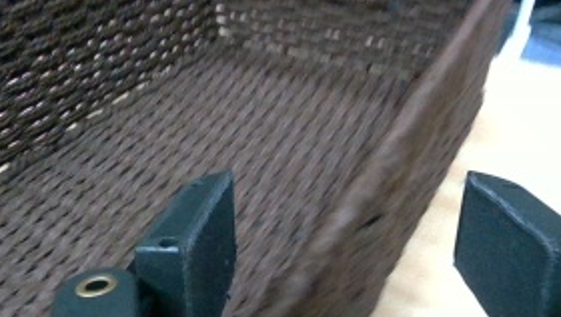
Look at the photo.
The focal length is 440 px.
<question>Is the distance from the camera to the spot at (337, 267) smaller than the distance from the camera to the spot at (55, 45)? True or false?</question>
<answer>true</answer>
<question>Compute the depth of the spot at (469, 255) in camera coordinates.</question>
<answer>10.1 centimetres</answer>
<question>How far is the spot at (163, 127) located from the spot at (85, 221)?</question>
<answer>9.6 centimetres</answer>
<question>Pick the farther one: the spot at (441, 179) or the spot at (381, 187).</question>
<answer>the spot at (441, 179)</answer>
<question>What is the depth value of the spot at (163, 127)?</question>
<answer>33.2 centimetres</answer>
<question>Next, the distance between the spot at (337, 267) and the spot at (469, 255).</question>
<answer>3.2 centimetres</answer>
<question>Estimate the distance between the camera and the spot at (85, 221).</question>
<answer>26.4 centimetres</answer>
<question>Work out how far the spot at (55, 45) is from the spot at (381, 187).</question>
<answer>27.1 centimetres</answer>
